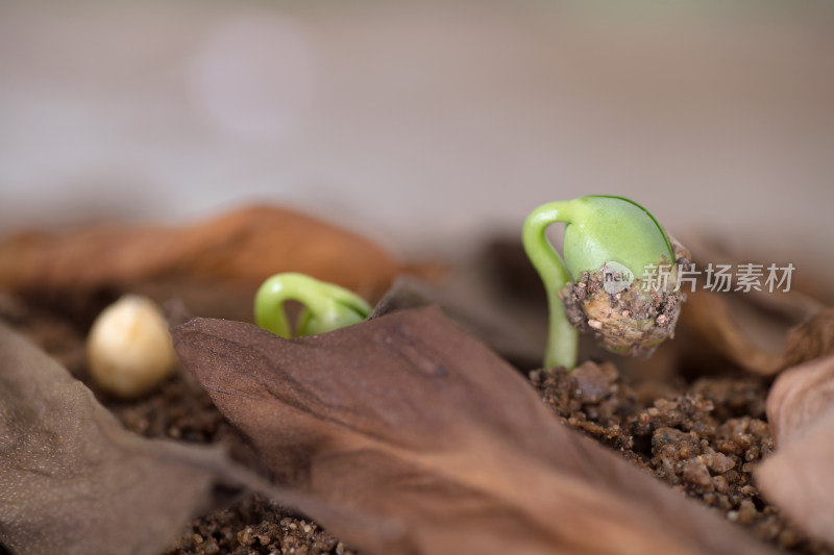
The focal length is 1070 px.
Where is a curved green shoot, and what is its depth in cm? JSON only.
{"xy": [589, 253], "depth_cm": 8.1}
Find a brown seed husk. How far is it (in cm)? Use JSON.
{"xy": [627, 309], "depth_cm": 8.1}
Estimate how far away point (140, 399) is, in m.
0.108
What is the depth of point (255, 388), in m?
0.077
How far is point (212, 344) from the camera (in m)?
0.078
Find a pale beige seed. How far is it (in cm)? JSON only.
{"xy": [129, 348], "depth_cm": 10.7}
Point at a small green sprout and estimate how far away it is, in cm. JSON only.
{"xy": [606, 276], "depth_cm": 8.1}
